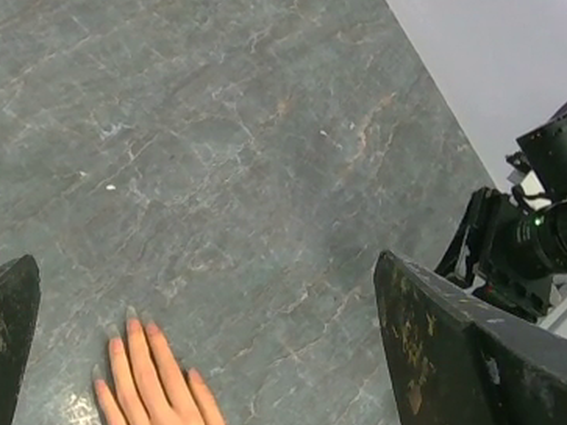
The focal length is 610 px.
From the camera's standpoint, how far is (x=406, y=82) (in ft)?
2.690

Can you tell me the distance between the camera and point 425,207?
2.483 ft

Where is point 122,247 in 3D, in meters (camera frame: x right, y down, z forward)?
(-0.141, 0.031, 0.526)

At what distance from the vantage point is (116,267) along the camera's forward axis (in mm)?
517

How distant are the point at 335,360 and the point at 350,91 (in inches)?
12.82

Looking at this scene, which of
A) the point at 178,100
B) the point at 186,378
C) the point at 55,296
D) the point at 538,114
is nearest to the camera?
the point at 55,296

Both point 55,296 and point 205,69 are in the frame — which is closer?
point 55,296

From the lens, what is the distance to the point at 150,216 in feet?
1.807

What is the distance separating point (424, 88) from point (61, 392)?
0.600 m

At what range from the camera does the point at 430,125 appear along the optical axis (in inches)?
32.09

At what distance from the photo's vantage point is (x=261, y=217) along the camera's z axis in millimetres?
619

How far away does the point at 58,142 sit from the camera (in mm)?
523

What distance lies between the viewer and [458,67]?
87.3cm

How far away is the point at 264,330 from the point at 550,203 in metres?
0.271

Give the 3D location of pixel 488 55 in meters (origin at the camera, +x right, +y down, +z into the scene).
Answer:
(0.270, -0.210, 0.841)

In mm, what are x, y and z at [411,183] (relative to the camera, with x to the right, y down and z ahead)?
(152, -35, 757)

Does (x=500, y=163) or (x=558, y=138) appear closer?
(x=558, y=138)

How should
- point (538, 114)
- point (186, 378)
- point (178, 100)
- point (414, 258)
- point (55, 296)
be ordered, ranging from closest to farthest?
point (55, 296) → point (186, 378) → point (178, 100) → point (414, 258) → point (538, 114)

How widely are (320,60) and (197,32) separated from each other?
0.543 feet

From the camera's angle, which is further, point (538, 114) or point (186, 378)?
point (538, 114)

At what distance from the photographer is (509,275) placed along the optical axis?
0.559 meters

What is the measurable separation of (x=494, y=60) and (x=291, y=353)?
50.0 cm

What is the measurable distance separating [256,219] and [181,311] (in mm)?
128
